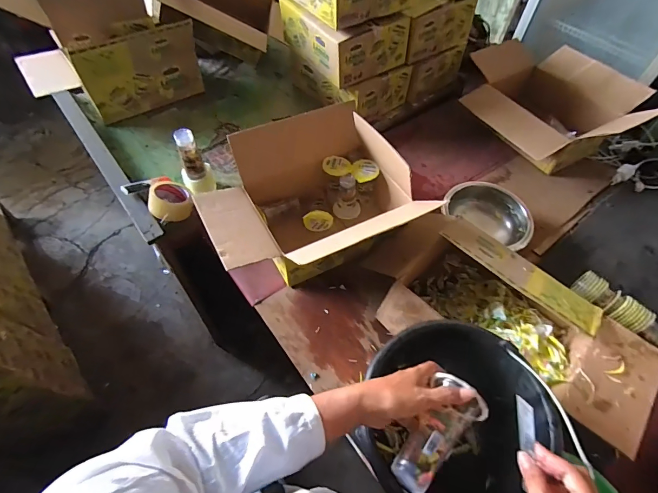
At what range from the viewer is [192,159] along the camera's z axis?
0.834 m

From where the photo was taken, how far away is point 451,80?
3.920ft

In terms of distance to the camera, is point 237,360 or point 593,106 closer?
point 593,106

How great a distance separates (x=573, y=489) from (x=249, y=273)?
2.166 ft

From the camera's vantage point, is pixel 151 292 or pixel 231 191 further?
pixel 151 292

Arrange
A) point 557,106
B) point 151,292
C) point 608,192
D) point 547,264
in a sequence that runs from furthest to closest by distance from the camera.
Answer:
1. point 151,292
2. point 557,106
3. point 608,192
4. point 547,264

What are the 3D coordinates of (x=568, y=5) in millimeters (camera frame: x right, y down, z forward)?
(843, -847, 1236)

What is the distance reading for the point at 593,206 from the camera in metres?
1.002

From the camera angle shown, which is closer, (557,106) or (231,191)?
(231,191)

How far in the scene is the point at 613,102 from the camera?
106.8 centimetres

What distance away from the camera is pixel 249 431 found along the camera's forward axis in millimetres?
366

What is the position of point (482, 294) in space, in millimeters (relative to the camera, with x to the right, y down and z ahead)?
(345, 109, 791)

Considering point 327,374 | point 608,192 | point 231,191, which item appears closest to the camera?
point 327,374

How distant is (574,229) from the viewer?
0.961 meters

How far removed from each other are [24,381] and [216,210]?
679mm

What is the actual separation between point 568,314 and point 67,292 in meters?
1.709

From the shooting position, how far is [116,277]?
1575 millimetres

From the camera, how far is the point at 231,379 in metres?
1.355

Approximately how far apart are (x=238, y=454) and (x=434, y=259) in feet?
2.159

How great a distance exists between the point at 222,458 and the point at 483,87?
3.809ft

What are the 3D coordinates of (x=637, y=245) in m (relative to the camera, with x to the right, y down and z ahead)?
(0.815, -0.004, 0.929)

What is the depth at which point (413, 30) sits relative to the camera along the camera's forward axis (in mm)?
967

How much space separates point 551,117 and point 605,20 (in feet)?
1.144
